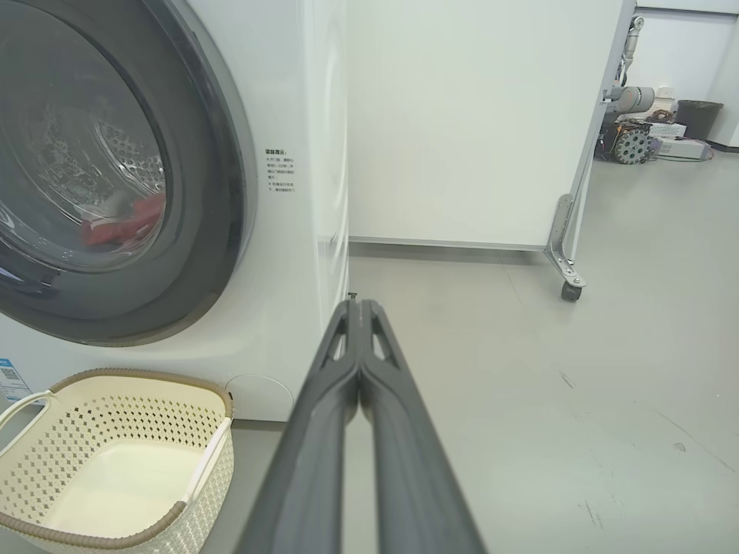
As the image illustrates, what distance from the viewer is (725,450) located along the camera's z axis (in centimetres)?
60.9

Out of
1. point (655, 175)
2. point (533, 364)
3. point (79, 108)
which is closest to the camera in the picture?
point (79, 108)

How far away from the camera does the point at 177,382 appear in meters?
0.524

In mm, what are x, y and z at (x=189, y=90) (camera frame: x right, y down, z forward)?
(-156, -162, 326)

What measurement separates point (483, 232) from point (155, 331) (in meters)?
0.887

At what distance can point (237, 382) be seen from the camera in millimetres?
553

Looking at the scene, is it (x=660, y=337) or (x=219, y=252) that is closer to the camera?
(x=219, y=252)

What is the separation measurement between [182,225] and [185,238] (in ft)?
0.043

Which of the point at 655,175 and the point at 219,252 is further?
the point at 655,175

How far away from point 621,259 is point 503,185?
0.512m

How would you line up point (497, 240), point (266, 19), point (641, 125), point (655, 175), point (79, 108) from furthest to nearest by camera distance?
point (641, 125)
point (655, 175)
point (497, 240)
point (79, 108)
point (266, 19)

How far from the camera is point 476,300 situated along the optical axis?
996mm

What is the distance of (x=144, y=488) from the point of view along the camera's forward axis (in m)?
0.510

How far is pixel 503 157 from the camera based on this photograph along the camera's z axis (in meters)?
0.991

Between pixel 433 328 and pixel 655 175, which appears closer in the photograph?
pixel 433 328

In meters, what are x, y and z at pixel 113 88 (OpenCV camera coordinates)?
(-0.271, -0.200, 0.390)

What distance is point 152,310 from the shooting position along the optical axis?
434 millimetres

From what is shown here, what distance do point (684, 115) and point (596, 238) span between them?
2.121m

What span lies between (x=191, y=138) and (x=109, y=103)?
0.152 metres

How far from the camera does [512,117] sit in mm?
947

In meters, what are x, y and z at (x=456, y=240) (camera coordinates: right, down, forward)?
(0.245, -0.103, 1.103)

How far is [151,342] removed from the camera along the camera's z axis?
46.6 centimetres

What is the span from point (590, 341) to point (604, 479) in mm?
363
